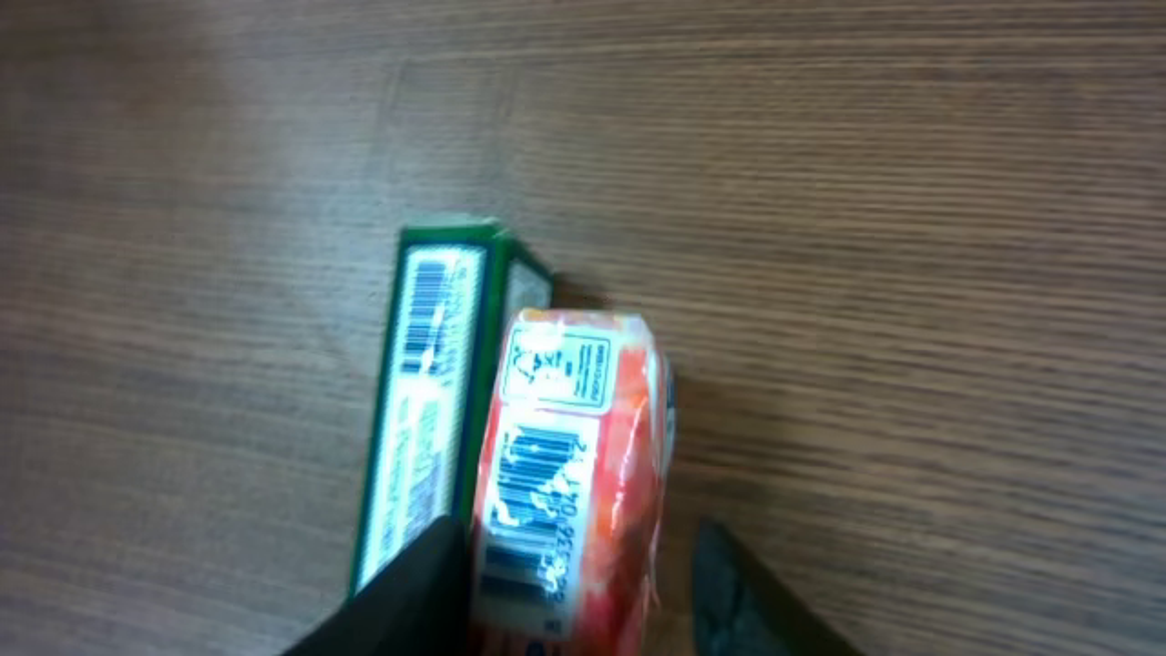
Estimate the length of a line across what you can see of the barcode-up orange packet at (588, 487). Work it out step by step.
Physical span ≈ 2.8 cm
Edge pixels: (480, 477), (661, 495)
Apparent span = √((661 - 480)² + (495 - 477)²) = 182 px
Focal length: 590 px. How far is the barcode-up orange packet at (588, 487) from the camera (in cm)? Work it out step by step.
Depth = focal length · physical span / apparent span = 590 · 2.8 / 182 = 9.1 cm
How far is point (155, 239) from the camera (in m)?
0.184
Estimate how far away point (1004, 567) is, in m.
0.119
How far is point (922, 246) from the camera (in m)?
0.134
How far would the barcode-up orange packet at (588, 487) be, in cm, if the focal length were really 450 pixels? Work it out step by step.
Depth = focal length · physical span / apparent span = 450 · 2.8 / 182 = 6.9 cm
